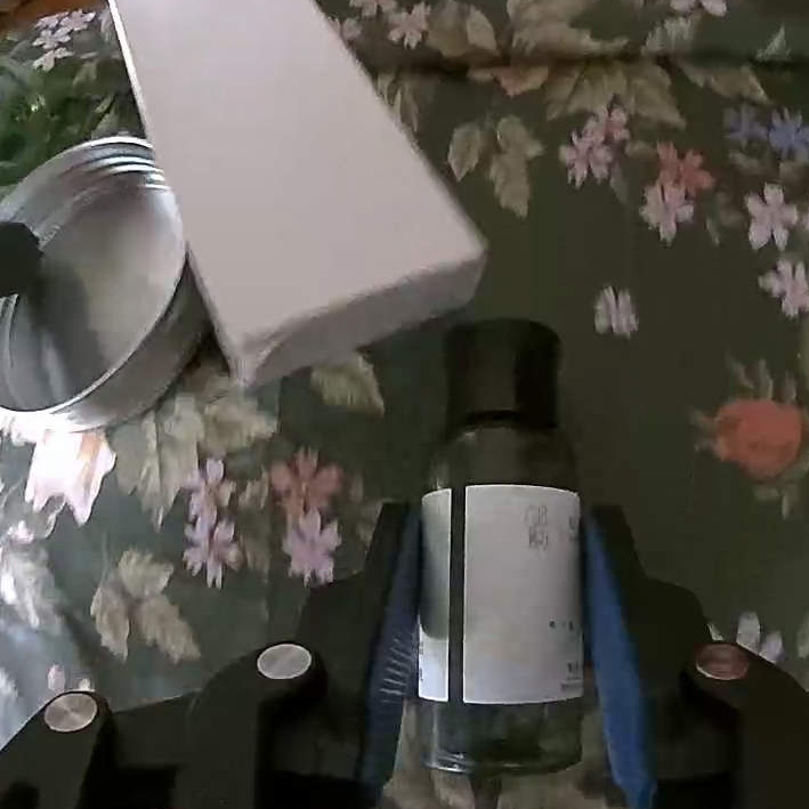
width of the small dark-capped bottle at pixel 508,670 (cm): 2.5
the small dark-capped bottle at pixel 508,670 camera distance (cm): 9.9
